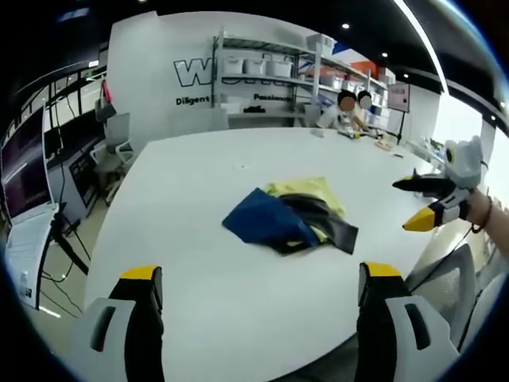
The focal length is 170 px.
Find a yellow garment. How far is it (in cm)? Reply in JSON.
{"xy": [315, 187], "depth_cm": 50.5}
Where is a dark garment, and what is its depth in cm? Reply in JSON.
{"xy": [312, 208], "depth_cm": 36.3}
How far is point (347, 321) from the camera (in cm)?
18.5
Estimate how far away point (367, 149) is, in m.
1.003
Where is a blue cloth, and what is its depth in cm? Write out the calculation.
Position in the image: (260, 219)
Edge pixels: (262, 243), (289, 209)
Apparent size = √((289 − 262)² + (243 − 209)²) = 43 px
Physical size ≈ 8.7 cm
Depth = focal length × physical size ÷ apparent size = 170 × 8.7 ÷ 43 = 34.4 cm
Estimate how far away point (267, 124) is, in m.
2.835
